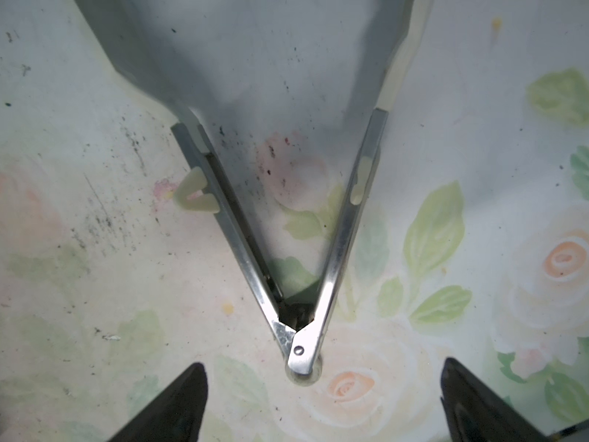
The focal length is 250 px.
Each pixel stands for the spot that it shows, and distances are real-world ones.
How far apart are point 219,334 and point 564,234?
0.214 m

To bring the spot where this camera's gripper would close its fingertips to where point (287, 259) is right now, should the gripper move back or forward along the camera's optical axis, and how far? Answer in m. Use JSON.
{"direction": "forward", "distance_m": 0.056}

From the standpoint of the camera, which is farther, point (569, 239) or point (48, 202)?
point (48, 202)

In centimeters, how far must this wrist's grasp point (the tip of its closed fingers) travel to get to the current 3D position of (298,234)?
7.0

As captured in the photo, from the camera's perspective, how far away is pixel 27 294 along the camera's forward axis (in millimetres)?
173

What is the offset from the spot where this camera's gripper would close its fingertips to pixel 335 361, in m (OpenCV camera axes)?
(0.019, 0.033, 0.067)

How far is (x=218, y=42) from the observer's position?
0.128 m

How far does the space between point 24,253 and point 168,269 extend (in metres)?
0.086

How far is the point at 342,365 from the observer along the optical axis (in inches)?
6.27

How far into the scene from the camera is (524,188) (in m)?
0.123

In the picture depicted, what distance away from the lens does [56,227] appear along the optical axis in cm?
16.0

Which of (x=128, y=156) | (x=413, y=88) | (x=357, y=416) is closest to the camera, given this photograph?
(x=413, y=88)

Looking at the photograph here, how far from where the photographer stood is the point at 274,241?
0.146 meters

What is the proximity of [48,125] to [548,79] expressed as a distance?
25.6 centimetres

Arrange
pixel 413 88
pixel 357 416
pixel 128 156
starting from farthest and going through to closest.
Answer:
1. pixel 357 416
2. pixel 128 156
3. pixel 413 88

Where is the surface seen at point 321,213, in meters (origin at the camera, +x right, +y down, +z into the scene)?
(0.017, -0.003, 0.140)

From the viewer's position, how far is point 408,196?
0.433 feet

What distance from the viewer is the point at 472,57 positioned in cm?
11.5

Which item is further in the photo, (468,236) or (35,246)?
(35,246)

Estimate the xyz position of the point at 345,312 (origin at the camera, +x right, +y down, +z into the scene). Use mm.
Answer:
(33, 54, 151)

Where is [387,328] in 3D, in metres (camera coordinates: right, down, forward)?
(0.060, 0.064, 0.150)

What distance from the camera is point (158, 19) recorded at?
13.0cm

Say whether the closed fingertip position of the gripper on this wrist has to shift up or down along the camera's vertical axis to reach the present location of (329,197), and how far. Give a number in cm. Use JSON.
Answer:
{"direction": "up", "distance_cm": 6.6}

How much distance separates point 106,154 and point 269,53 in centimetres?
10.1

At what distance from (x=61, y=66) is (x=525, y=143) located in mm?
238

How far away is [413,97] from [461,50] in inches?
1.12

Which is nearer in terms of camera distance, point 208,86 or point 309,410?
point 208,86
